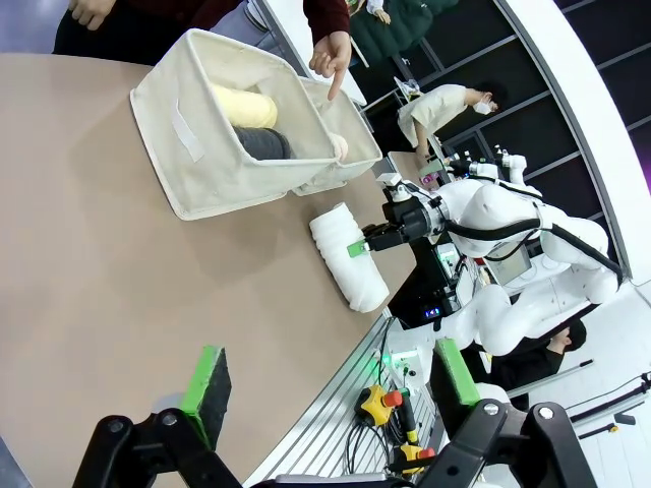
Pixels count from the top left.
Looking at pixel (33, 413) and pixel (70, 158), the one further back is pixel (70, 158).
